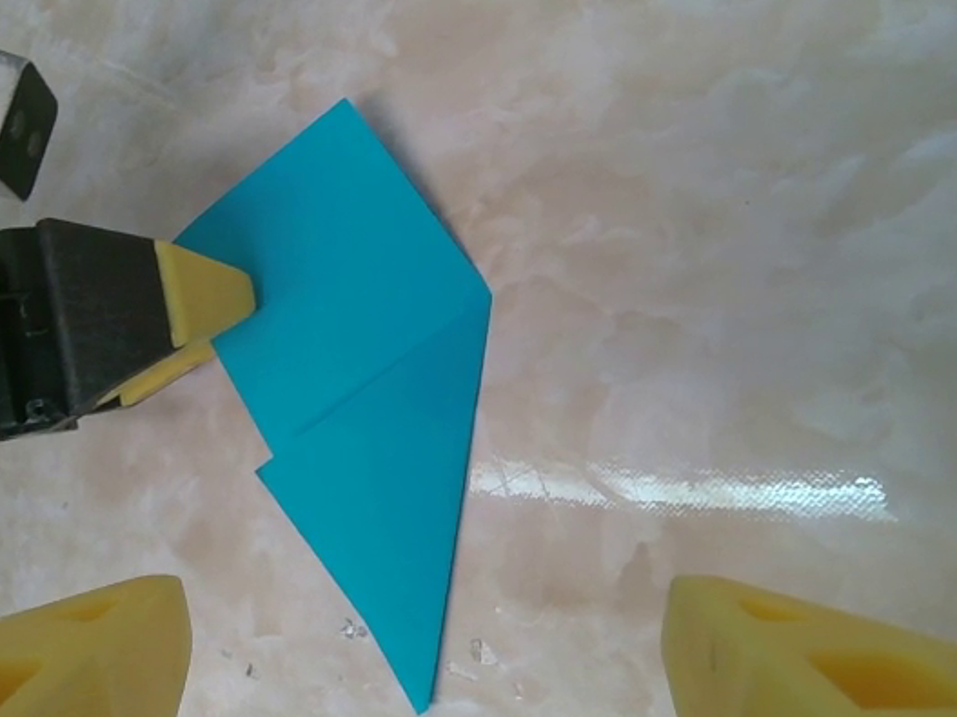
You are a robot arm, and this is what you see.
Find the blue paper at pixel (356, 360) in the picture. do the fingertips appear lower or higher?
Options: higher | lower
lower
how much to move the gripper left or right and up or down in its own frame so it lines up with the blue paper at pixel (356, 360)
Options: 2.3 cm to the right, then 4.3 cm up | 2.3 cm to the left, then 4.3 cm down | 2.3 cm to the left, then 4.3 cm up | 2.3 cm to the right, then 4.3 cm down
2.3 cm to the left, then 4.3 cm down
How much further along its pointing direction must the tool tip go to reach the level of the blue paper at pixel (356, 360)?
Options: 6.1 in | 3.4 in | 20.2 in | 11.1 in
6.1 in
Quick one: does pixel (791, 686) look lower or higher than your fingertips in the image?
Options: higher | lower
lower
